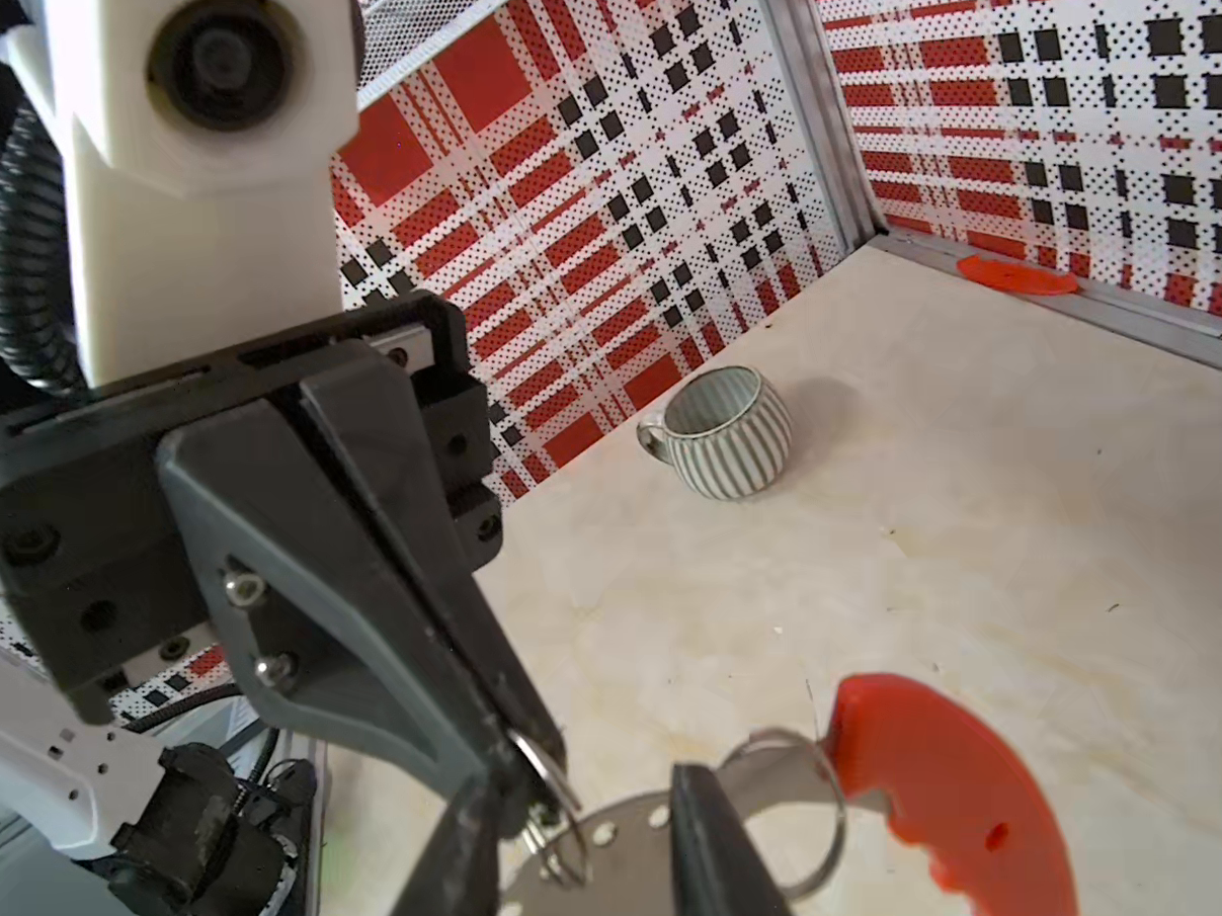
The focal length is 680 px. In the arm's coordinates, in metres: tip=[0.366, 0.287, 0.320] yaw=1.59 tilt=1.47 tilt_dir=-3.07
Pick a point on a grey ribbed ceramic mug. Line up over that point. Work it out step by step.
Grey ribbed ceramic mug: pixel (729, 433)
Going straight down, the gripper lands at: (638, 898)
Offset right in the picture ≈ 0.021 m
Offset up in the picture ≈ 0.382 m
Picture right, in the arm's axes = (cos(yaw), sin(yaw)) = (cos(1.59), sin(1.59)) = (-0.019, 1.000)
Picture up, in the arm's axes = (-sin(yaw), cos(yaw)) = (-1.000, -0.019)
Move = offset right · picture right + offset up · picture up = 0.021 · (-0.019, 1.000) + 0.382 · (-1.000, -0.019) = (-0.382, 0.014) m
New position = tip + move = (0.366, 0.287) + (-0.382, 0.014) = (-0.016, 0.301) m
Length of the move = √((-0.382)² + 0.014²) = 0.382 m
Lined up before the move (within 0.02 m)? 0.382 ≥ 0.02, so no
